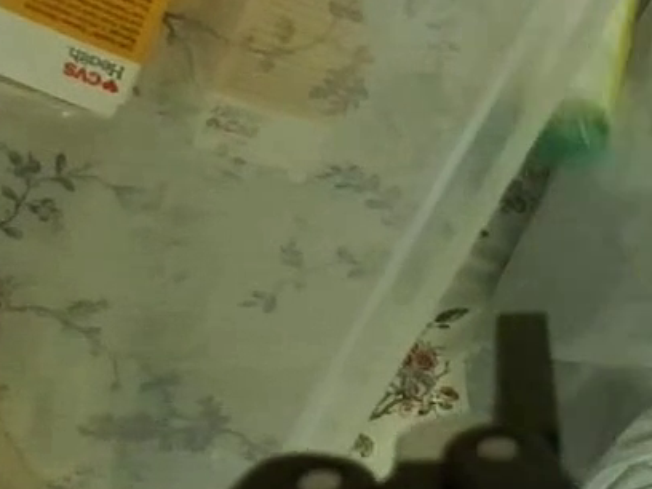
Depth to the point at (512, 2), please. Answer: approximately 425 millimetres
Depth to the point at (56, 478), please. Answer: approximately 521 millimetres
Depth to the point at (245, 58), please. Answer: approximately 438 millimetres
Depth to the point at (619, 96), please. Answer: approximately 377 millimetres
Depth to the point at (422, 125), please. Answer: approximately 453 millimetres
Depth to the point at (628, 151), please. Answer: approximately 372 millimetres
